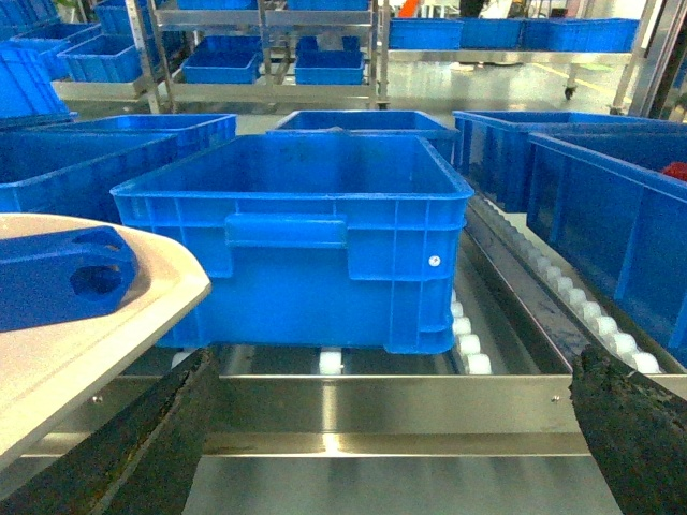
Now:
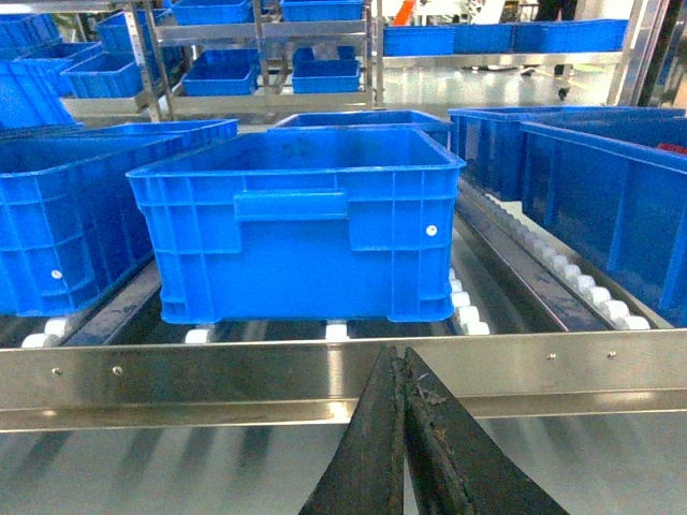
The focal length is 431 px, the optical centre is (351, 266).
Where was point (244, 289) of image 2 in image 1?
[234, 313]
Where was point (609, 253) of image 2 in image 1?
[617, 280]
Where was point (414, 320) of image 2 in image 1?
[413, 352]
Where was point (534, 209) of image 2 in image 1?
[539, 222]
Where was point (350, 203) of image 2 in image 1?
[349, 230]
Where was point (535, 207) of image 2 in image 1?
[540, 220]
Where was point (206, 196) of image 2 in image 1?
[196, 217]
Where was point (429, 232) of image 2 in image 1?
[432, 262]
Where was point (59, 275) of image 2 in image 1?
hidden
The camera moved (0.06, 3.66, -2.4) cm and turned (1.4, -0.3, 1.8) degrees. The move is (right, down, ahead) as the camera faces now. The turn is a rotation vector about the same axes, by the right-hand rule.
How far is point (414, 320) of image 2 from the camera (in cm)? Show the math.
In image 1: (413, 352)
Lens distortion: small
With the camera's turn undone = (413, 352) rotated by (-1.4, 0.3, -1.8) degrees = (418, 361)
Parallax in y = 361 - 320 = 41 px
Pixels from centre = 361 - 266 = 95 px
Depth = (focal length * move down - pixels from centre * move ahead) / parallax = (431 * 3.66 - 95 * (-2.4)) / 41 = (1577.46 - (-228)) / 41 = 1805.46 / 41 = 44.0 cm
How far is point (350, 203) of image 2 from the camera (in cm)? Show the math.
In image 1: (349, 230)
Lens distortion: small
With the camera's turn undone = (349, 230) rotated by (-1.4, 0.3, -1.8) degrees = (350, 241)
Parallax in y = 241 - 203 = 38 px
Pixels from centre = 241 - 266 = -25 px
Depth = (focal length * move down - pixels from centre * move ahead) / parallax = (431 * 3.66 - (-25) * (-2.4)) / 38 = (1577.46 - 60) / 38 = 1517.46 / 38 = 39.9 cm
